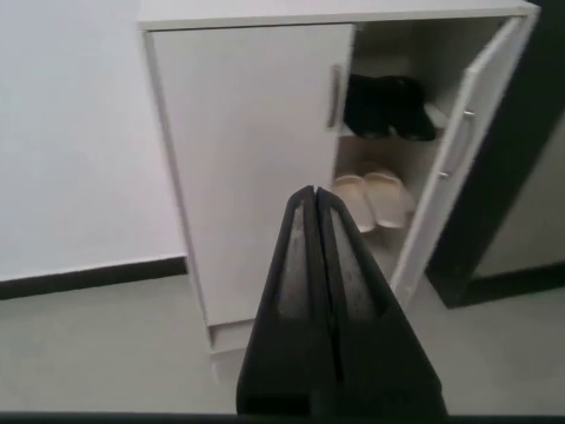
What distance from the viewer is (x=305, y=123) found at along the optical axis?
1.758ft

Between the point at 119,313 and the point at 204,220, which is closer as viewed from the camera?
the point at 204,220

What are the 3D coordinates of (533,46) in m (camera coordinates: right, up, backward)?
(0.436, 0.288, -0.674)

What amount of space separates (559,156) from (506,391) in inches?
22.23

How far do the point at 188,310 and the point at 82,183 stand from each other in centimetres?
40.7

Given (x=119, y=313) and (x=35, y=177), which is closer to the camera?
(x=35, y=177)

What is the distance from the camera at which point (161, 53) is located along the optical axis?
1.408 ft

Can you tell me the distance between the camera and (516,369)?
94.9cm

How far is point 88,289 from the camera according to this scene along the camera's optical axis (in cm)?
103.9

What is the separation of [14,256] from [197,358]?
19.79 inches

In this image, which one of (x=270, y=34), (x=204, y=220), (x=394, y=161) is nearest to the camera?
(x=270, y=34)

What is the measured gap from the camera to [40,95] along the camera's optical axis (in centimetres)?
69.9

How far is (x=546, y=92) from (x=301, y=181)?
45.6 cm

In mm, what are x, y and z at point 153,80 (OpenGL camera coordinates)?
(-148, 149, -443)

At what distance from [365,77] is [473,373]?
74.4 centimetres

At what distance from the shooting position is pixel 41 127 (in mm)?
736

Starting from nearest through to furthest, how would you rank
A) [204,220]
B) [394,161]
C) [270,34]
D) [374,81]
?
[270,34], [204,220], [374,81], [394,161]

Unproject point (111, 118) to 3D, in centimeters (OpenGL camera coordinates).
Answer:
(-33.4, 18.2, -75.4)

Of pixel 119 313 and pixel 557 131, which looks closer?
pixel 557 131

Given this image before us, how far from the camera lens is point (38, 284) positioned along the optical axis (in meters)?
0.990

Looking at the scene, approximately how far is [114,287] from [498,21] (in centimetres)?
102.1

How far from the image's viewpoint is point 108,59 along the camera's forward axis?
0.683 meters

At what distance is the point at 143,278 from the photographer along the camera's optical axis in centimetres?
105.9
